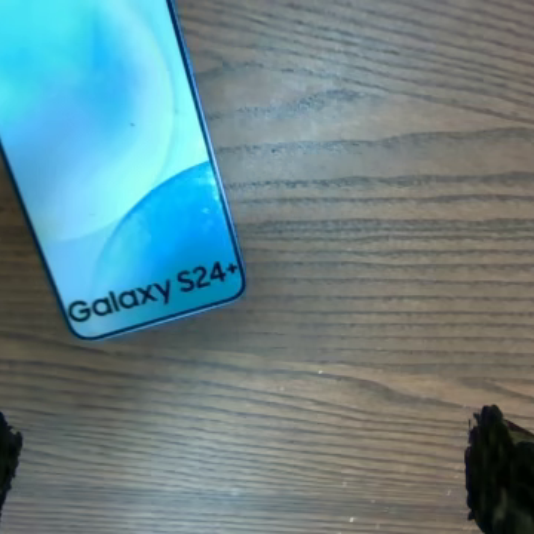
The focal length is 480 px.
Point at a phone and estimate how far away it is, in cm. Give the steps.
Pixel: (79, 61)
Edge pixels: (11, 173), (204, 119)
Size in the image = √((204 − 11)² + (173 − 119)²) = 200 px
True size ≈ 7.4 cm
Depth = focal length × true size / size in the image = 480 × 7.4 / 200 = 17.8 cm
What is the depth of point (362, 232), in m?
0.21
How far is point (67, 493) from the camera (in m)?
0.22
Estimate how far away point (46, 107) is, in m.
0.17
